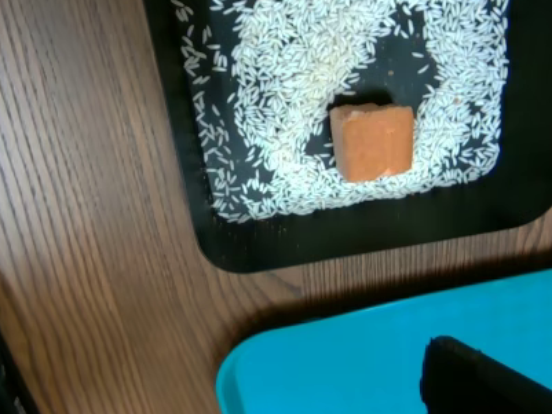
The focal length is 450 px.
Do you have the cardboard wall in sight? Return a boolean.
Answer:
false
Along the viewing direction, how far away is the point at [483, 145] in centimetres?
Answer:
26.9 centimeters
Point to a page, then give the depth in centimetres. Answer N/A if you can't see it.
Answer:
N/A
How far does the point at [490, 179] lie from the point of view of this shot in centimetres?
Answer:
27.9 centimeters
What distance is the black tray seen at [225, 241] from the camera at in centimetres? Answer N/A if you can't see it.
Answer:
26.4 centimeters
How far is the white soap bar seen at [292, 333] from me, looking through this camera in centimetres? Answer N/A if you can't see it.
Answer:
N/A
